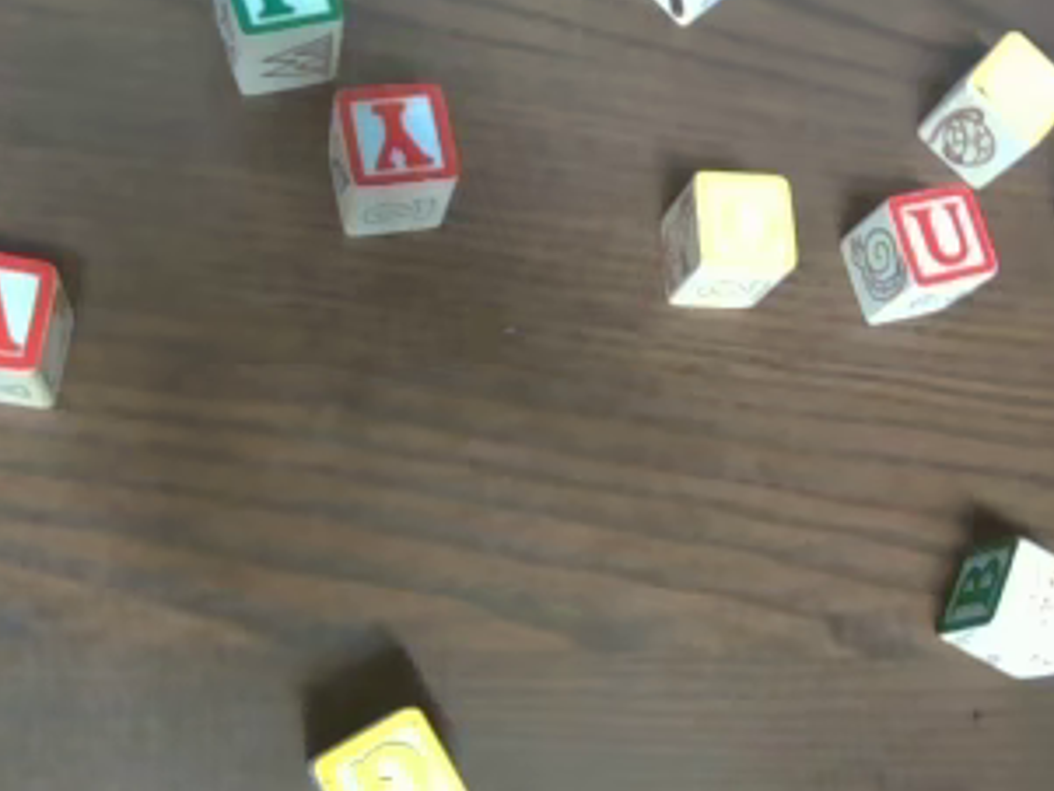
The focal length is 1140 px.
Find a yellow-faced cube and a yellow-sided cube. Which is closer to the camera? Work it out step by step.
Yellow-faced cube: pixel (1010, 103), depth ~ 35.5 cm
Yellow-sided cube: pixel (386, 778), depth ~ 28.1 cm
Comparison: 28.1 < 35.5
Answer: yellow-sided cube
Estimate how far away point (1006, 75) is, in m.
0.355
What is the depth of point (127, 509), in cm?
30.9
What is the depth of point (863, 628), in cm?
34.5
